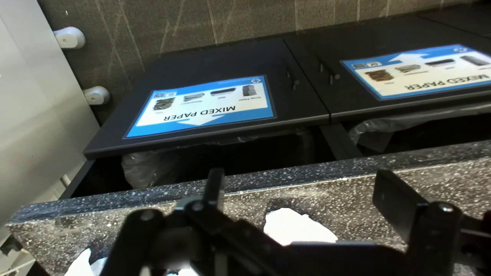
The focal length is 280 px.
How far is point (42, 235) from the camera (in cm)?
37.0
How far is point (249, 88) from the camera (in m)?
0.638
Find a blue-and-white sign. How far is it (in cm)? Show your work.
Location: (229, 101)
Opposite edges: (138, 114), (269, 95)
Size in the image = sqrt((269 - 138)^2 + (114 - 95)^2) = 132 px
Real size ≈ 28.2 cm
Depth = focal length * real size / size in the image = 280 * 28.2 / 132 = 59.8 cm
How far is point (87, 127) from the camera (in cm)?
110.7
